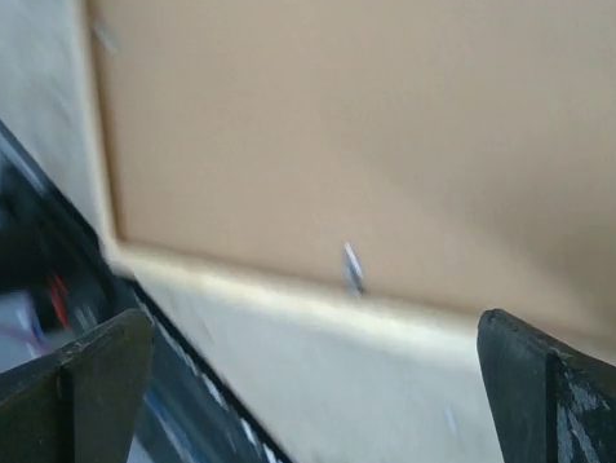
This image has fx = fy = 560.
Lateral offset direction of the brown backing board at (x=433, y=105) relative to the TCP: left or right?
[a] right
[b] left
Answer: a
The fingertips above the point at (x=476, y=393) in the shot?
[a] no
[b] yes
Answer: b
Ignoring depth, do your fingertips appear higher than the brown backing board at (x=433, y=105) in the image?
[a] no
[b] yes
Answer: a
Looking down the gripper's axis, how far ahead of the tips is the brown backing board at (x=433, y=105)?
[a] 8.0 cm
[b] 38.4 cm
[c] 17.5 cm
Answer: a
